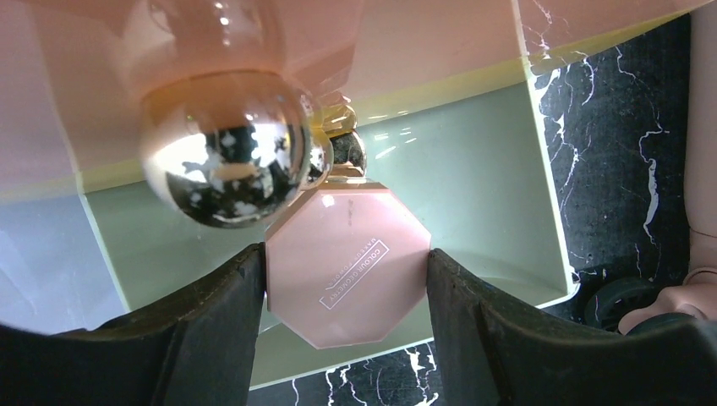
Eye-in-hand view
Q1. depth of the luggage wheel seen at (x=621, y=296)
A1. Approximately 251 mm

Q2. Tell me how far it is between the luggage wheel seen at (x=621, y=296) and the surface at (x=429, y=145).
A2. Approximately 173 mm

Q3. Does the gap between the lens and the surface at (x=385, y=196) exceed 300 mm? (yes/no)
A3. No

Q4. What's the depth of the pink octagonal bottle seen at (x=347, y=263) in this frame?
A4. Approximately 132 mm

Q5. Give the 3D distance separating the surface at (x=626, y=277) and the pink octagonal bottle seen at (x=347, y=263).
A5. Approximately 239 mm

Q6. Estimate the camera's range to the surface at (x=626, y=277).
A6. Approximately 259 mm

Q7. So how far away from us is the surface at (x=429, y=145) in this picture?
A7. Approximately 230 mm

Q8. Which one is more distant from the lens: the surface at (x=227, y=289) or the surface at (x=589, y=206)?
A8. The surface at (x=589, y=206)

